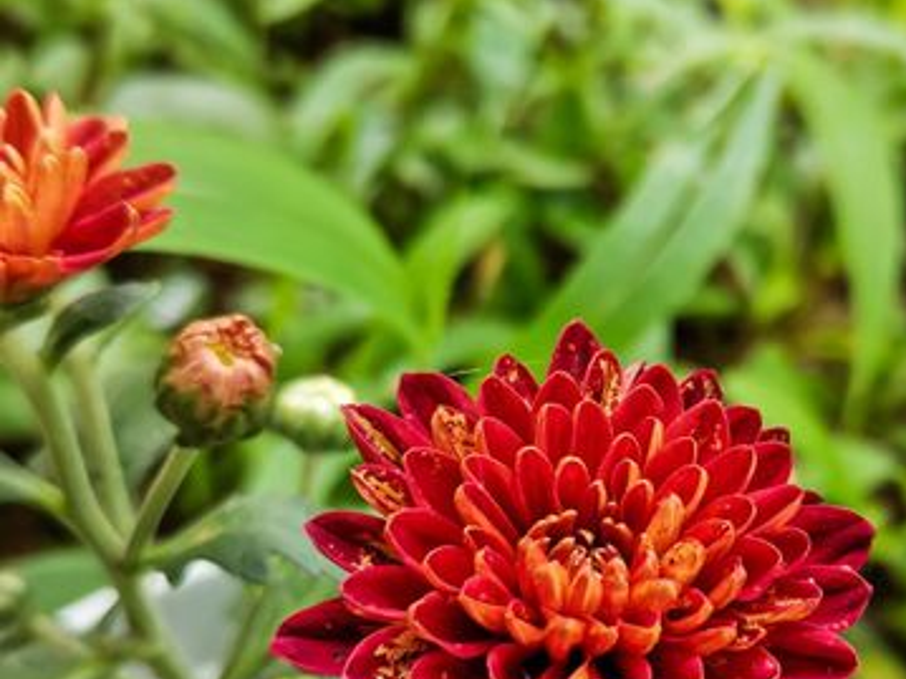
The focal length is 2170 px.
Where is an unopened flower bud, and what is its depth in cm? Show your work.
Position in the image: (218, 379)
Opposite edges: (190, 445), (243, 316)
Size in the image = √((243 - 190)² + (445 - 316)²) = 139 px
Real size ≈ 1.6 cm
Depth = focal length × real size / size in the image = 2170 × 1.6 / 139 = 25.0 cm
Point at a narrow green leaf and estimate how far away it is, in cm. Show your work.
Position in the image: (859, 203)
Opposite edges: (829, 64), (866, 395)
Size in the image = √((866 - 829)² + (395 - 64)²) = 333 px
Real size ≈ 6.3 cm
Depth = focal length × real size / size in the image = 2170 × 6.3 / 333 = 41.1 cm
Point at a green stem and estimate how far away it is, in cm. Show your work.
Position in the image: (99, 437)
Opposite edges: (76, 349), (124, 528)
Size in the image = √((124 - 76)² + (528 - 349)²) = 185 px
Real size ≈ 2.2 cm
Depth = focal length × real size / size in the image = 2170 × 2.2 / 185 = 25.8 cm
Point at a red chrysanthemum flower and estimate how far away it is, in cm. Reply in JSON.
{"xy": [589, 596], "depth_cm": 21.1}
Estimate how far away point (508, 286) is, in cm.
45.0
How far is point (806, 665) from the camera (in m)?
0.22
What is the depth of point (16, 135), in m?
0.24
